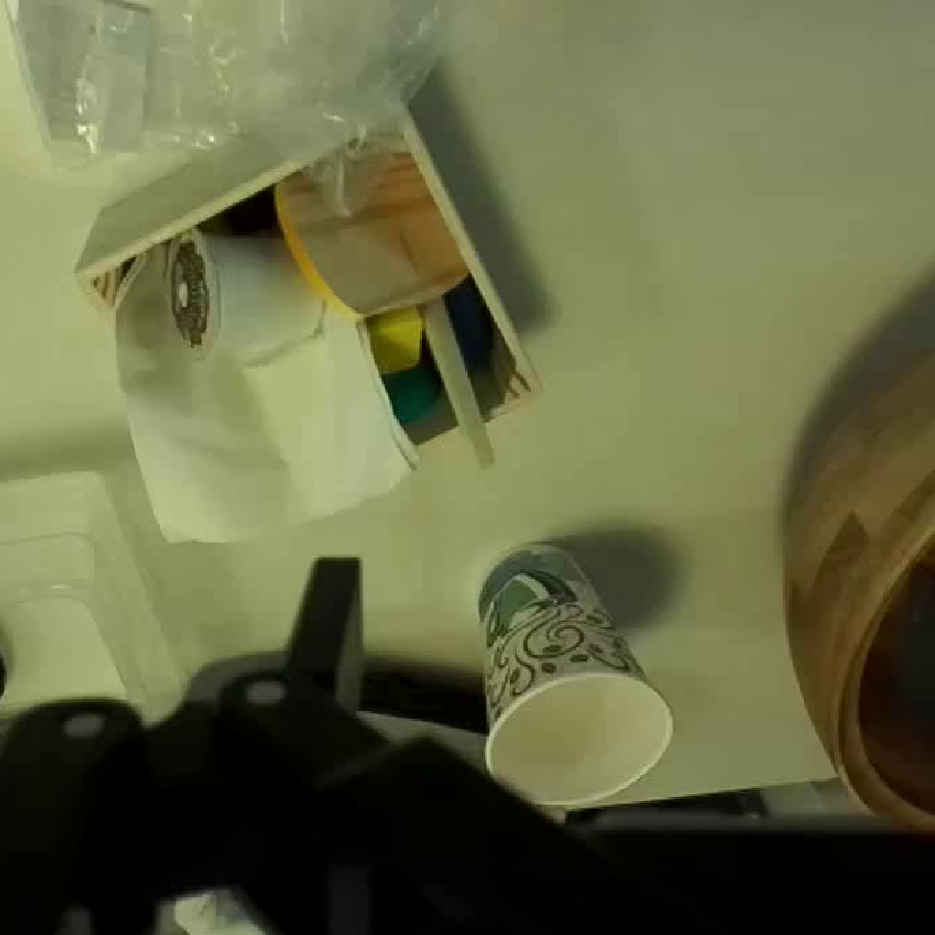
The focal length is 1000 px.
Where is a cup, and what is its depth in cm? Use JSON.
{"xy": [580, 725], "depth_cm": 49.4}
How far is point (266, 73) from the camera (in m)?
0.36
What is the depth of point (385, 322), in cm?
38.4
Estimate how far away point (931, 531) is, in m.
0.38
